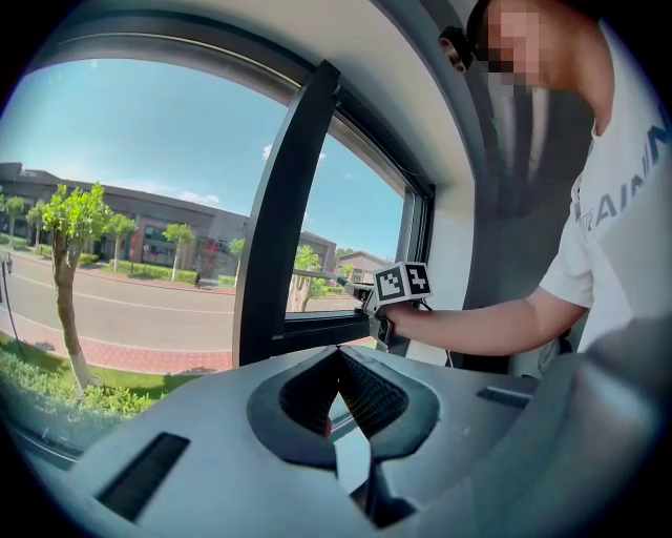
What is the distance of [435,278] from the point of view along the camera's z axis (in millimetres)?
881

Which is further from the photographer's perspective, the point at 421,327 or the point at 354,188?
the point at 354,188

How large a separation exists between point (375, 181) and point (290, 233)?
22.07 inches

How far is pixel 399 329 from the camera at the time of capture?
0.286 metres

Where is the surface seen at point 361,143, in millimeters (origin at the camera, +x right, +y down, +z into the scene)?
(115, -551, 595)

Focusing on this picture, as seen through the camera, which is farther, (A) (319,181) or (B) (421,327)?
(A) (319,181)

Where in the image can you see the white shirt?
[610,263]

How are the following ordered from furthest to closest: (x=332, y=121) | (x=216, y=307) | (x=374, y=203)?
1. (x=374, y=203)
2. (x=332, y=121)
3. (x=216, y=307)

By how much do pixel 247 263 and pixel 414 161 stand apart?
98.1 cm

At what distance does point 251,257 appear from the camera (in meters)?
0.301

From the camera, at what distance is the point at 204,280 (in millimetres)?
327

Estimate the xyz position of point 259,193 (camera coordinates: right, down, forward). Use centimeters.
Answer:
(-16.5, -16.1, 31.0)

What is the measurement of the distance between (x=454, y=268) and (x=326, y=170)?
854 millimetres

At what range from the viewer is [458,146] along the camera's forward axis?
0.534 metres

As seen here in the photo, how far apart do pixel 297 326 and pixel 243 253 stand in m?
0.255

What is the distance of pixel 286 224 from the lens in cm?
33.8

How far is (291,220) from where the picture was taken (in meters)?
0.345

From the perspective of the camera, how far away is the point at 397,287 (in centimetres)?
25.2
